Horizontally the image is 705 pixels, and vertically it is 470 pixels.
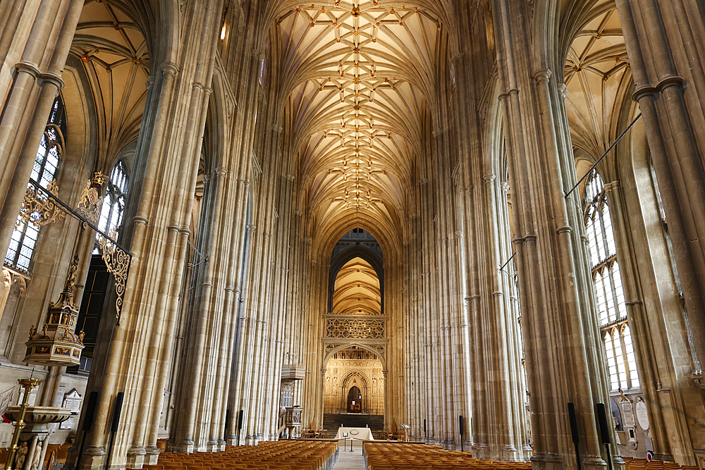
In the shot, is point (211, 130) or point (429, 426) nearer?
point (211, 130)

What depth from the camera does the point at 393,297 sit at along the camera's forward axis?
39281 millimetres

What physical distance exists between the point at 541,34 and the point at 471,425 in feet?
41.1

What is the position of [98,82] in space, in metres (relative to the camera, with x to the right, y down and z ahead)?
(-9.83, -5.89, 18.09)

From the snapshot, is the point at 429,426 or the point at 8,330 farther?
the point at 429,426

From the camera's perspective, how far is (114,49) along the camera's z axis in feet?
53.5

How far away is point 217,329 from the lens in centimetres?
1452

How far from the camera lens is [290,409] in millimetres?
28531

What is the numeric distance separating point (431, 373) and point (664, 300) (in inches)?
470

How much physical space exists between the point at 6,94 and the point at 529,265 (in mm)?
9366

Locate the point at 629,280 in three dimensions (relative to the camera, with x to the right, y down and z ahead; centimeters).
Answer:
(1011, 167, 1705)

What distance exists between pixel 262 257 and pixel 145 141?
11436mm

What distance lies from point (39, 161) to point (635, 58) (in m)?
18.5

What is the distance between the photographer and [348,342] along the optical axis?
127 feet

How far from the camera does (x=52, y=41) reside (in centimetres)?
621

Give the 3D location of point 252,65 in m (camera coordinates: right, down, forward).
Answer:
(-3.90, -6.56, 18.14)

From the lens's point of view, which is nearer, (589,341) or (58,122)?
(589,341)

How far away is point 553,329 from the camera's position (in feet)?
30.0

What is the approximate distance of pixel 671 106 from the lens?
18.4 feet

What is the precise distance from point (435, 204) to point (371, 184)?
14.8 meters

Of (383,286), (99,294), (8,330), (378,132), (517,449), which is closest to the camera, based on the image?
(517,449)

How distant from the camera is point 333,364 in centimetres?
4822

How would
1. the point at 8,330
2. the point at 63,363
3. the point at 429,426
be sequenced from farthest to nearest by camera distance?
the point at 429,426 > the point at 8,330 > the point at 63,363
